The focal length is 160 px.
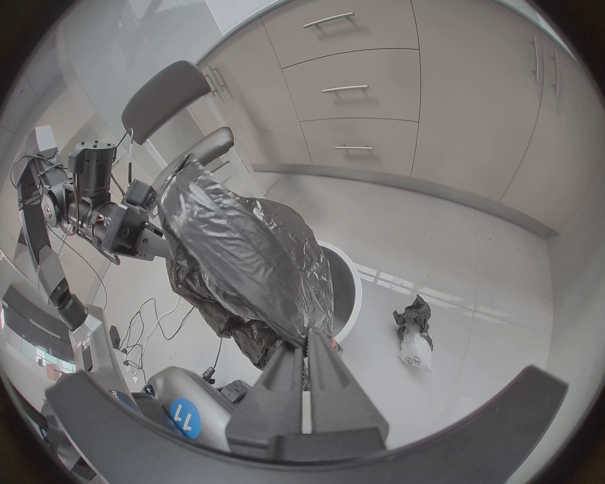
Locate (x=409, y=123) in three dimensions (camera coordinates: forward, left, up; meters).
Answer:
(0.384, -0.338, 0.371)

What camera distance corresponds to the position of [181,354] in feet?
1.740

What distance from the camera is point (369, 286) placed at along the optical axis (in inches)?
19.40

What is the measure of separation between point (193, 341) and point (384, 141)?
109.2 cm

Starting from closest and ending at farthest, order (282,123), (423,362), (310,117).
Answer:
(423,362), (310,117), (282,123)

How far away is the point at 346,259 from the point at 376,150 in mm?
483

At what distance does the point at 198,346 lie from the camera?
1.761ft

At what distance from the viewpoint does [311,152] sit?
0.699 metres

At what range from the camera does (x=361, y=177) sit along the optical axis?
74.5 centimetres

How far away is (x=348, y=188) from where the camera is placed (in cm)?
75.8

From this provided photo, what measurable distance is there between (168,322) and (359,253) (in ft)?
3.184

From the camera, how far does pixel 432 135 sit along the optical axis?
1.209 ft

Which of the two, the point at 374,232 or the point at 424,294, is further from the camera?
the point at 374,232

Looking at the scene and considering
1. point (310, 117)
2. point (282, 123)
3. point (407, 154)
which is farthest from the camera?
point (282, 123)

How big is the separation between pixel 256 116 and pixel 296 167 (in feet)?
1.185

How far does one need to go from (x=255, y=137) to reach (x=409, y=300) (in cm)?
99.7

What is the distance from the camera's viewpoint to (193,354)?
520 millimetres

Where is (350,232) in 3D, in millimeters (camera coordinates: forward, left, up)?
(623, -187, 37)

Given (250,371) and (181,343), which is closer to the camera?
(250,371)

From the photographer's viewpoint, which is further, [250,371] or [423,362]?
[250,371]

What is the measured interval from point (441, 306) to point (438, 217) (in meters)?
0.350

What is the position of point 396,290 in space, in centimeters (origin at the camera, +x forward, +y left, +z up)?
(45.9, -29.6, -15.0)

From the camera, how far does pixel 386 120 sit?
41.8 cm
